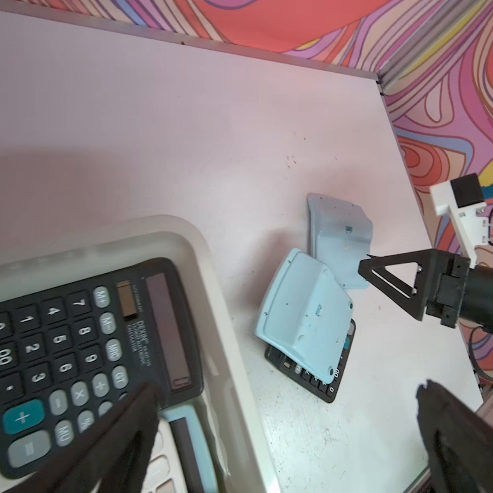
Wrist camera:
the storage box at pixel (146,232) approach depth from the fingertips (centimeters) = 11.3
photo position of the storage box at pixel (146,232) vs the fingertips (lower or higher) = higher
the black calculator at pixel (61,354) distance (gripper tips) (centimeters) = 21.9
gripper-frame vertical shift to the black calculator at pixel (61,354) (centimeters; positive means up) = -8.5
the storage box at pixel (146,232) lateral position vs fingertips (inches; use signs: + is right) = -3.9
